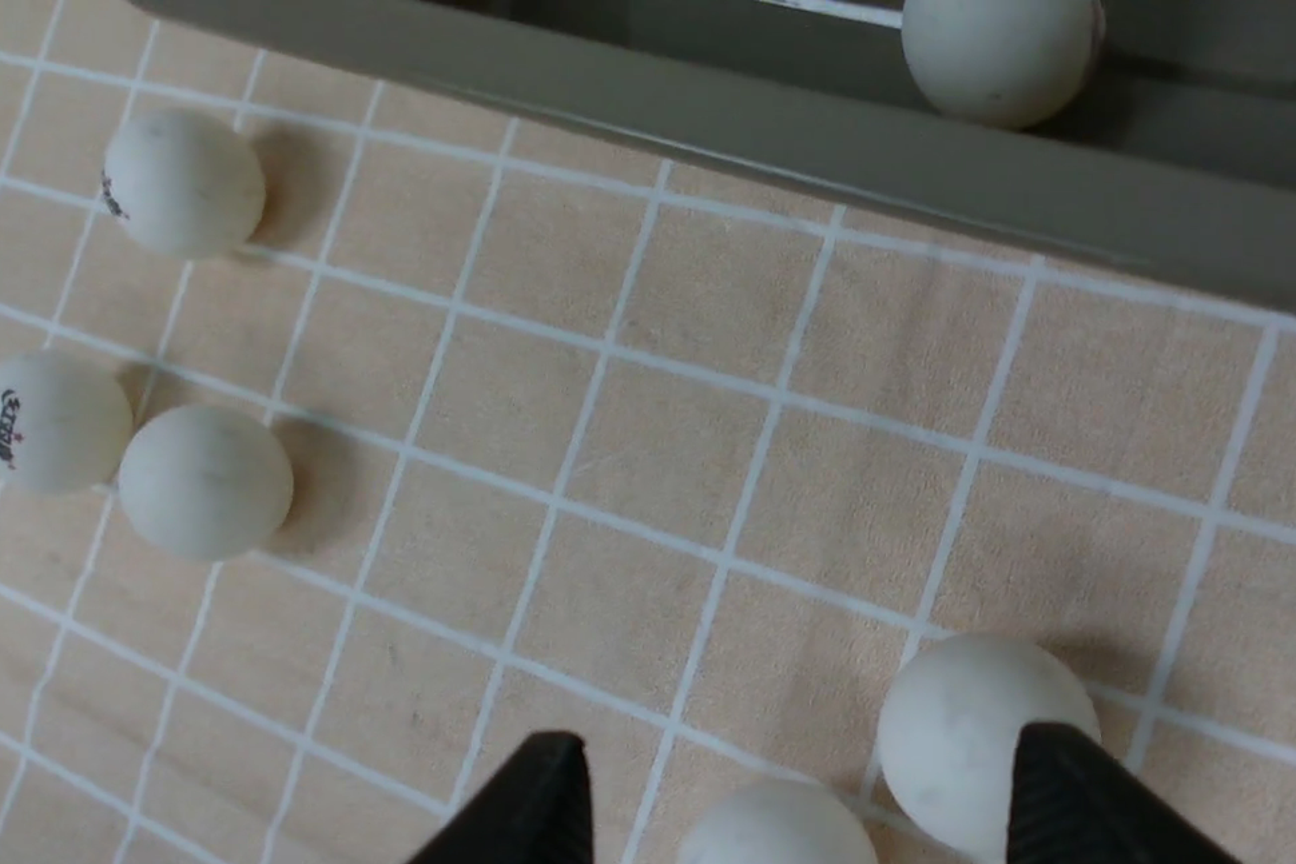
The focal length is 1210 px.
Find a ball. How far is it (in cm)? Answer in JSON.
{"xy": [203, 476], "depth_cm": 29.3}
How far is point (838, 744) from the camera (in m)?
0.256
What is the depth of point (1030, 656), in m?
0.217
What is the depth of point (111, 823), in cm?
33.4
